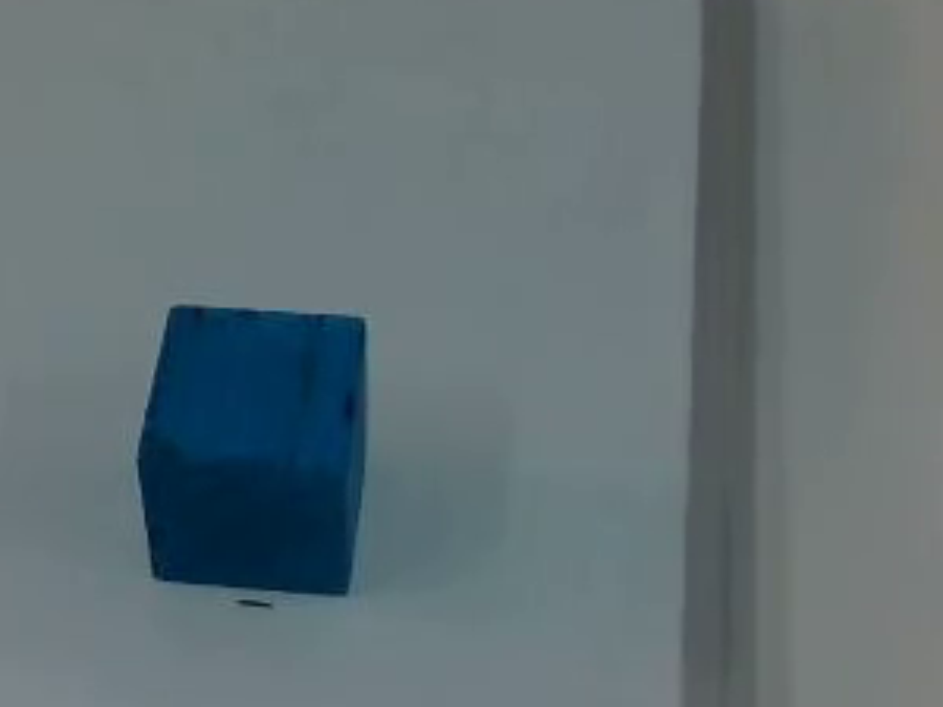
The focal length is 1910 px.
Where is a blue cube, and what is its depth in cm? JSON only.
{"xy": [256, 403], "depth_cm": 44.1}
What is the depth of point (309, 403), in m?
0.441
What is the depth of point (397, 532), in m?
0.481
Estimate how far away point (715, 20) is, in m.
0.606
